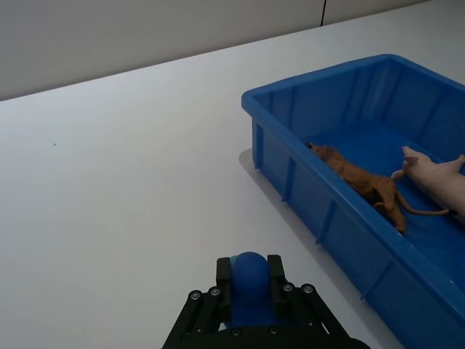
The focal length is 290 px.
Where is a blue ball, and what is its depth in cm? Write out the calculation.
Position in the image: (252, 289)
Opposite edges: (232, 278), (269, 278)
Size in the image = 269 - 232 = 37 px
Physical size: about 2.0 cm
Depth = focal length * physical size / size in the image = 290 * 2.0 / 37 = 15.7 cm
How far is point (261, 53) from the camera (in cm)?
45.6
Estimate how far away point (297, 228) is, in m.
0.228
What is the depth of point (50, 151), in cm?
27.9
